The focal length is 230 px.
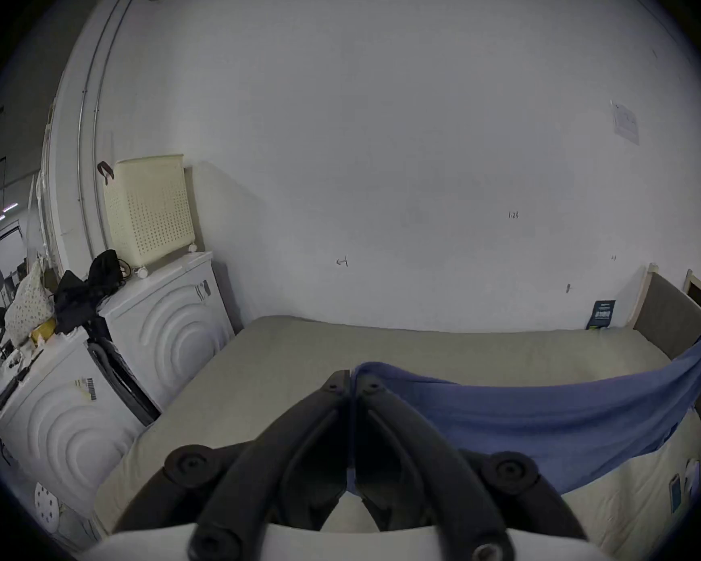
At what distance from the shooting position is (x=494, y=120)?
1.754 ft

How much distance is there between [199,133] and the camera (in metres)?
0.796

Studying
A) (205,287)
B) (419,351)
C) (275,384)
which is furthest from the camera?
(205,287)

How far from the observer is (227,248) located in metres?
1.016

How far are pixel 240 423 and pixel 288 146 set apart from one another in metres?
0.937

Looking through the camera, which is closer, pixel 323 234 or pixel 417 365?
pixel 417 365

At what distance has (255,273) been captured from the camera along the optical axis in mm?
1028

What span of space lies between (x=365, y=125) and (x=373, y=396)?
31.84 inches

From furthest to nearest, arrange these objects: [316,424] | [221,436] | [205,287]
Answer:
[205,287] > [221,436] > [316,424]

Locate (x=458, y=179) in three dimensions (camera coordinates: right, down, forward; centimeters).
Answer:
(35.9, -33.5, 65.7)

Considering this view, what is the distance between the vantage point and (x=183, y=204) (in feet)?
2.829

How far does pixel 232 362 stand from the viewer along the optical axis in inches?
29.17

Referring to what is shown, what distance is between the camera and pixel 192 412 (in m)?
0.523

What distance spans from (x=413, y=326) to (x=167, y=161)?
132.1 centimetres

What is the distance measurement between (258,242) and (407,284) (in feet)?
2.152

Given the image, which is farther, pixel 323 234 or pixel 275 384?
pixel 323 234

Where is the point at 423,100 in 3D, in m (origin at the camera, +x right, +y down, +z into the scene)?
(0.236, -0.592, 0.574)

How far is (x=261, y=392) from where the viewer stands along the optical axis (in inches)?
24.38

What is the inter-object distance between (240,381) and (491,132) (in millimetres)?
1173

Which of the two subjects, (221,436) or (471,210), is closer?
(221,436)

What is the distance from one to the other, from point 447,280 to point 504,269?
22.8 cm

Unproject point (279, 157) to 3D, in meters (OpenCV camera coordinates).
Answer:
(-0.278, -0.474, 0.775)

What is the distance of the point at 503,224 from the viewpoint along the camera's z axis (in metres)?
0.671
